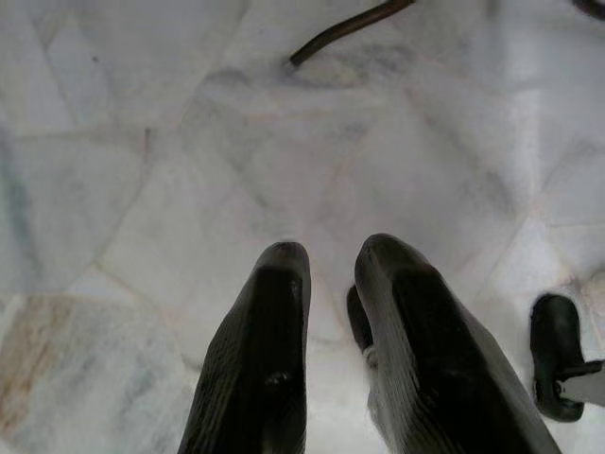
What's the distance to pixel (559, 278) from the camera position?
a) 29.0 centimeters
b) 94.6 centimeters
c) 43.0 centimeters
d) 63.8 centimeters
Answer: d
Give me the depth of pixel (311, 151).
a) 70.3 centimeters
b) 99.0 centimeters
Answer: a
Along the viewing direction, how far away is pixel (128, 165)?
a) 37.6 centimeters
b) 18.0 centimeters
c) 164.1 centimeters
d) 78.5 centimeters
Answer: d
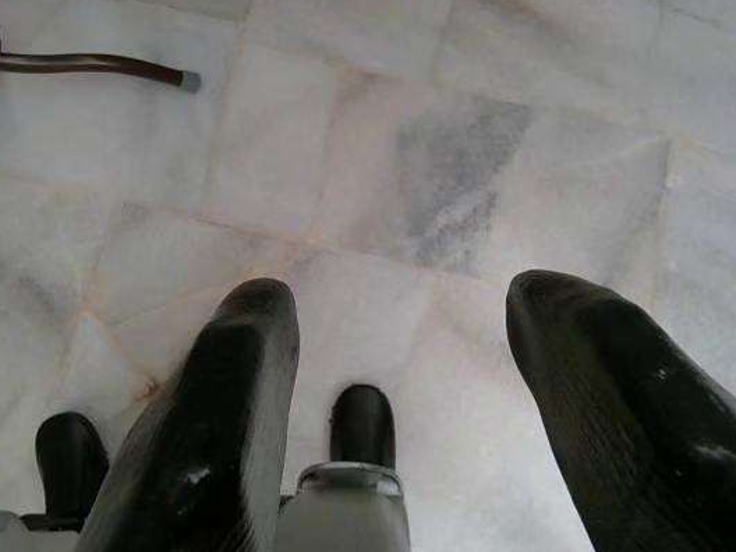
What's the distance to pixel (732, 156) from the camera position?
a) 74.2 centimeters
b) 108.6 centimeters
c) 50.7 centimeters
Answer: a
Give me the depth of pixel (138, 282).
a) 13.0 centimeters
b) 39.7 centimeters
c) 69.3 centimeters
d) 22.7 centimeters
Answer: c
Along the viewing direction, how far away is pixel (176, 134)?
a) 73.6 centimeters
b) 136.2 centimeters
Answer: a
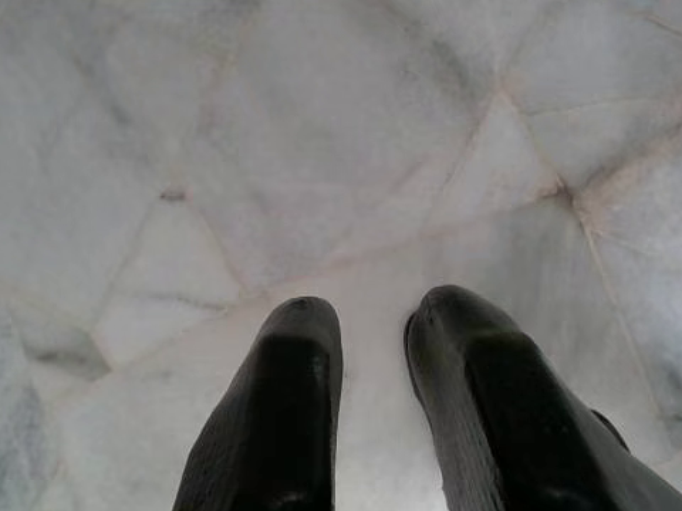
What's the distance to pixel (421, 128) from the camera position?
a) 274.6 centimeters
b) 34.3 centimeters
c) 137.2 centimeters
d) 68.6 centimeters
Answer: d
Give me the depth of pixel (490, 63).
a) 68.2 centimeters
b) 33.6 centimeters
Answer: a
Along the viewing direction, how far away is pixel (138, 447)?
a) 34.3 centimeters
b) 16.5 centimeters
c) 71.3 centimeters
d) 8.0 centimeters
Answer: c
